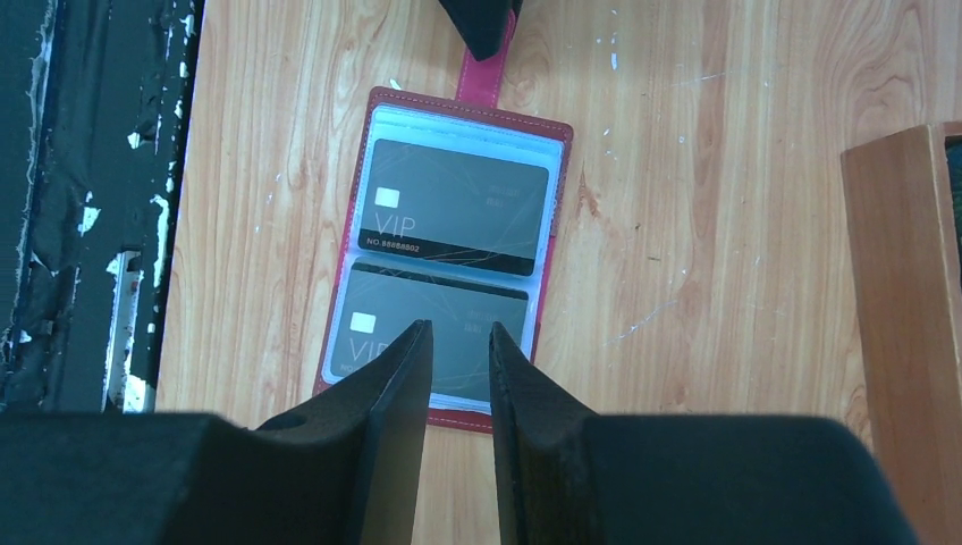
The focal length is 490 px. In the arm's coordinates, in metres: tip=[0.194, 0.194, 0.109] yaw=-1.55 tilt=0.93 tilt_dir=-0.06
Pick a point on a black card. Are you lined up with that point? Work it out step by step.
Black card: pixel (452, 210)
Going straight down, the gripper lands at: (447, 321)
Offset right in the image ~ 0.002 m
Offset up in the image ~ 0.052 m
Image right, in the arm's axes = (cos(yaw), sin(yaw)) = (cos(-1.55), sin(-1.55)) = (0.021, -1.000)
Image up, in the arm's axes = (-sin(yaw), cos(yaw)) = (1.000, 0.021)
Move = offset right * image right + offset up * image up = 0.002 * (0.021, -1.000) + 0.052 * (1.000, 0.021) = (0.052, -0.001) m
Goal = tip + move = (0.194, 0.194) + (0.052, -0.001) = (0.246, 0.193) m
Length of the move = sqrt(0.052**2 + (-0.001)**2) = 0.052 m
Lined up (within 0.02 m)? 0.052 >= 0.02, so no
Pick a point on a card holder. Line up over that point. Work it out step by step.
Card holder: pixel (462, 164)
Going straight down, the gripper lands at: (447, 321)
Offset right in the image ~ 0.008 m
Offset up in the image ~ 0.075 m
Image right, in the arm's axes = (cos(yaw), sin(yaw)) = (cos(-1.55), sin(-1.55)) = (0.021, -1.000)
Image up, in the arm's axes = (-sin(yaw), cos(yaw)) = (1.000, 0.021)
Move = offset right * image right + offset up * image up = 0.008 * (0.021, -1.000) + 0.075 * (1.000, 0.021) = (0.075, -0.006) m
Goal = tip + move = (0.194, 0.194) + (0.075, -0.006) = (0.269, 0.188) m
Length of the move = sqrt(0.075**2 + (-0.006)**2) = 0.075 m
Already lined up (within 0.02 m)? 0.075 >= 0.02, so no
